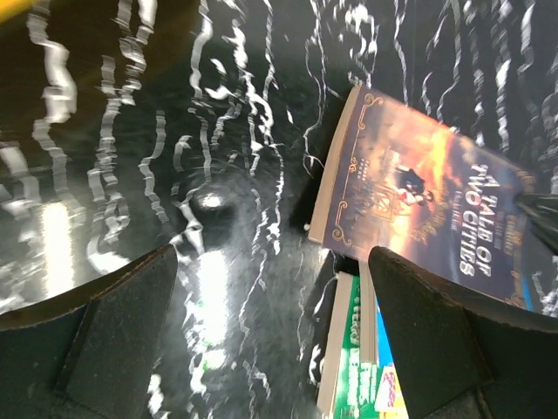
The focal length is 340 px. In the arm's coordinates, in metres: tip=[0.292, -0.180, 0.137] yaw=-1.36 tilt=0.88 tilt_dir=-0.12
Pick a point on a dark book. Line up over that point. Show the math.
Dark book: pixel (410, 187)
Where the gripper would land: (216, 228)
Error right in the image ~ 0.156 m
Error up in the image ~ 0.036 m
Image right, in the arm's axes = (cos(yaw), sin(yaw)) = (cos(-1.36), sin(-1.36)) = (0.209, -0.978)
Image up, in the arm's axes = (-sin(yaw), cos(yaw)) = (0.978, 0.209)
Move = error right * image right + error up * image up = 0.156 * (0.209, -0.978) + 0.036 * (0.978, 0.209) = (0.068, -0.145) m
Target = tip + move = (0.292, -0.180) + (0.068, -0.145) = (0.360, -0.325) m
Distance to move = sqrt(0.068**2 + (-0.145)**2) = 0.160 m
Lined up before moving (within 0.02 m)? 0.160 >= 0.02, so no
